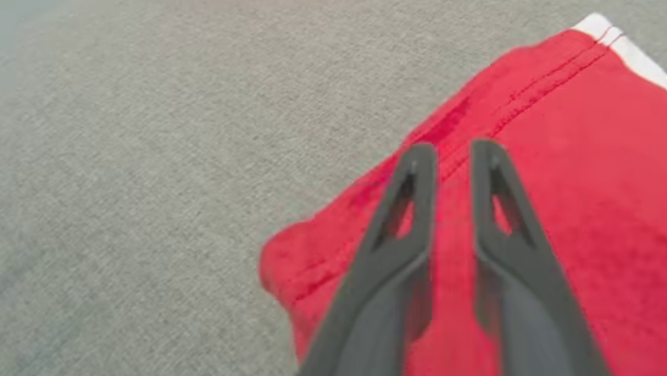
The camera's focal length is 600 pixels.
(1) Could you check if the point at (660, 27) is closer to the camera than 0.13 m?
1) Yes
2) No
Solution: 2
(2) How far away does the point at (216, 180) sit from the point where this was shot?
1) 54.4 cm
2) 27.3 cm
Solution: 2
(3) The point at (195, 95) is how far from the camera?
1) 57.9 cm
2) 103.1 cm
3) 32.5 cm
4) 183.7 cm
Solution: 3
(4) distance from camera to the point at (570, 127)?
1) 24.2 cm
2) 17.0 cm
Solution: 2
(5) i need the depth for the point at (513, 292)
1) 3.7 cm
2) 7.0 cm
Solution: 2
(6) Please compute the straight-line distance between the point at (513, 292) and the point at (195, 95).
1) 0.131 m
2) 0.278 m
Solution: 2
